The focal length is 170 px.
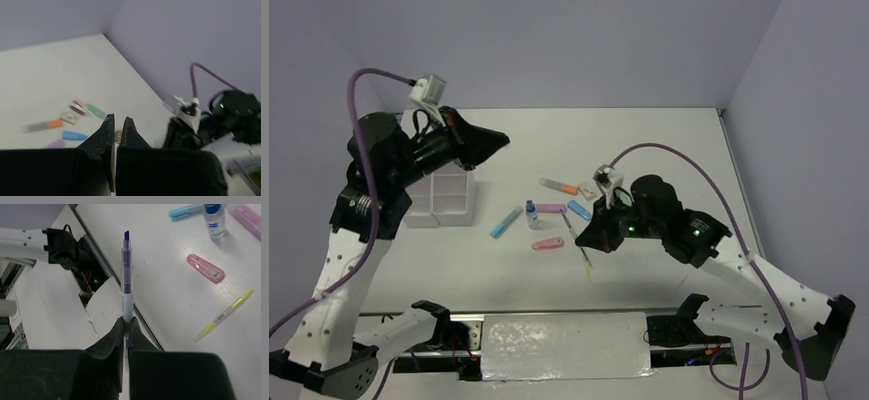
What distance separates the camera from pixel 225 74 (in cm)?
72.6

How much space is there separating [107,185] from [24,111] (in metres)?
0.559

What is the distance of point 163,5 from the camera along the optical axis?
757 millimetres

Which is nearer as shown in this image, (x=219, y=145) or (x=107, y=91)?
(x=219, y=145)

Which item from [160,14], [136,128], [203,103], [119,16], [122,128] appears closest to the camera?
[122,128]

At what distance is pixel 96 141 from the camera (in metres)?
0.087

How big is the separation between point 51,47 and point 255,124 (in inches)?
29.50

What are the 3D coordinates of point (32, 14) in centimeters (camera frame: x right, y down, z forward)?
(-34.1, -29.0, 58.6)

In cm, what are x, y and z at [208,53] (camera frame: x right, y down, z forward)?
(33.3, -18.8, 73.0)

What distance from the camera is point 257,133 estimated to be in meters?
0.342

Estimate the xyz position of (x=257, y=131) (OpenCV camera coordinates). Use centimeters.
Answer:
(25.3, 6.7, 34.1)

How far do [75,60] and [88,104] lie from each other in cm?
22.8

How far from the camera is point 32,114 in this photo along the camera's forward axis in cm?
53.6

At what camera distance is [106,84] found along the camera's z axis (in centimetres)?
76.6

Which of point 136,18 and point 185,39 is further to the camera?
point 136,18

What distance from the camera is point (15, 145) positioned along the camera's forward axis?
1.534 feet

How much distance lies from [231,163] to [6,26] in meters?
1.102

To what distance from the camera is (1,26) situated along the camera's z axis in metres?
0.545

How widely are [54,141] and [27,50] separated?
388 millimetres

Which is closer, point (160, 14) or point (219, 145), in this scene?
point (219, 145)

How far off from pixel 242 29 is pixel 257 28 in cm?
4.4

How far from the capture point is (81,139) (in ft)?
1.859

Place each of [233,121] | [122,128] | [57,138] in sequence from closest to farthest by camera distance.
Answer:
[122,128] < [233,121] < [57,138]
